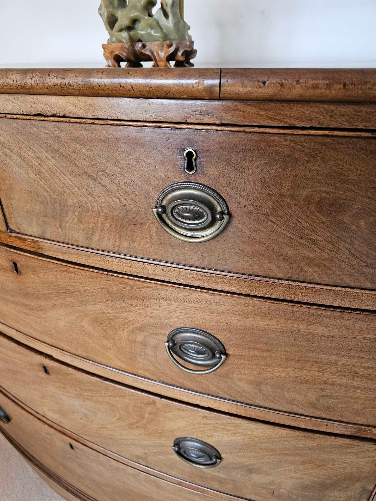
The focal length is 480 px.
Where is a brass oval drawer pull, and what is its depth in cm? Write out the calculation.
Location: (191, 212)
Edges: (155, 204), (228, 220)
Apparent span = √((228 − 155)² + (220 − 204)²) = 75 px
True span ≈ 8.4 cm
Depth = focal length × true span / apparent span = 480 × 8.4 / 75 = 53.8 cm
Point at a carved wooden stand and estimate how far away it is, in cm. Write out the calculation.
Location: (149, 54)
Edges: (104, 55), (196, 52)
Apparent span = √((196 − 104)² + (55 − 52)²) = 92 px
True span ≈ 12.1 cm
Depth = focal length × true span / apparent span = 480 × 12.1 / 92 = 63.1 cm
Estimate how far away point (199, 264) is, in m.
0.573
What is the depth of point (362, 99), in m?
0.443
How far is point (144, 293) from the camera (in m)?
0.623
